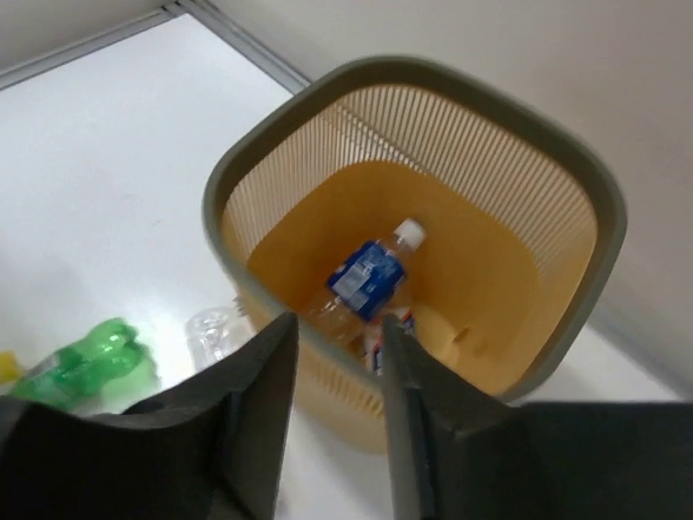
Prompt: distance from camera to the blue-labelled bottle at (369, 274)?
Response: roughly 46.7 cm

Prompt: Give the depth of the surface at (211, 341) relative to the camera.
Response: roughly 54.9 cm

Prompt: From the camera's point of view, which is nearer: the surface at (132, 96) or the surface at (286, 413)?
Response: the surface at (286, 413)

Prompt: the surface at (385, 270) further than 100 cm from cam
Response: no

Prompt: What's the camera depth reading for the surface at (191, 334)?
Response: roughly 55.3 cm

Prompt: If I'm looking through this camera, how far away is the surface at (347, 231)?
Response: roughly 49.2 cm

